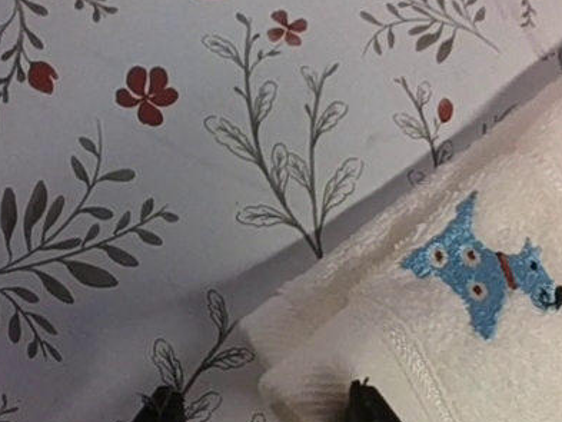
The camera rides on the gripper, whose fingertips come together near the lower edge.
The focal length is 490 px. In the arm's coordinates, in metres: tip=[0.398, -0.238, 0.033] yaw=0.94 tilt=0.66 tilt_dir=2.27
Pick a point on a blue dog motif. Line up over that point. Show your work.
Blue dog motif: at (484, 275)
Where the gripper would land: (246, 374)
Error right in the picture: about 0.062 m
Error up in the picture: about 0.025 m
Picture right, in the arm's axes = (cos(yaw), sin(yaw)) = (cos(0.94), sin(0.94)) = (0.590, 0.808)
Picture up, in the arm's axes = (-sin(yaw), cos(yaw)) = (-0.808, 0.590)
Move = error right * picture right + error up * picture up = 0.062 * (0.590, 0.808) + 0.025 * (-0.808, 0.590) = (0.016, 0.065) m
Target = tip + move = (0.398, -0.238) + (0.016, 0.065) = (0.414, -0.173) m
Length of the move = sqrt(0.016^2 + 0.065^2) = 0.067 m
Lined up before the move (within 0.02 m)? 0.067 >= 0.02, so no
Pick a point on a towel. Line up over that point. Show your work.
Towel: at (524, 303)
Where the gripper would land: (246, 374)
Error right in the picture: about 0.077 m
Error up in the picture: about 0.017 m
Picture right, in the arm's axes = (cos(yaw), sin(yaw)) = (cos(0.94), sin(0.94)) = (0.590, 0.808)
Picture up, in the arm's axes = (-sin(yaw), cos(yaw)) = (-0.808, 0.590)
Move = error right * picture right + error up * picture up = 0.077 * (0.590, 0.808) + 0.017 * (-0.808, 0.590) = (0.032, 0.072) m
Target = tip + move = (0.398, -0.238) + (0.032, 0.072) = (0.430, -0.166) m
Length of the move = sqrt(0.032^2 + 0.072^2) = 0.079 m
Lined up before the move (within 0.02 m)? 0.079 >= 0.02, so no
